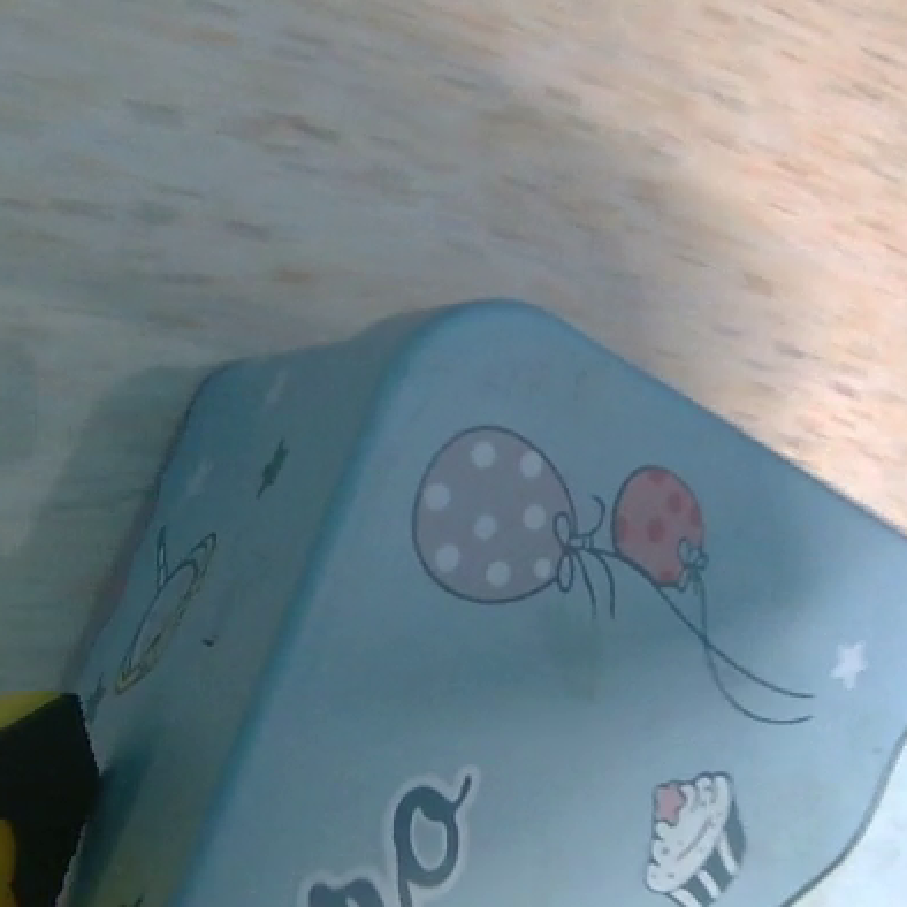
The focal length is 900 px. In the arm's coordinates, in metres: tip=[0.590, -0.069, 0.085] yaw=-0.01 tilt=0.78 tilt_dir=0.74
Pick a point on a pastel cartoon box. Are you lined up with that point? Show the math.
Pastel cartoon box: pixel (484, 661)
Going straight down, the gripper lands at: (525, 742)
Error right in the picture: about -0.010 m
Error up in the picture: about 0.012 m
Picture right, in the arm's axes = (cos(yaw), sin(yaw)) = (cos(-0.01), sin(-0.01)) = (1.000, -0.010)
Picture up, in the arm's axes = (-sin(yaw), cos(yaw)) = (0.010, 1.000)
Move = error right * picture right + error up * picture up = -0.010 * (1.000, -0.010) + 0.012 * (0.010, 1.000) = (-0.010, 0.012) m
New position = tip + move = (0.590, -0.069) + (-0.010, 0.012) = (0.580, -0.057) m
Distance to move = sqrt((-0.010)^2 + 0.012^2) = 0.016 m
Lined up (within 0.02 m)? 0.016 < 0.02, so yes
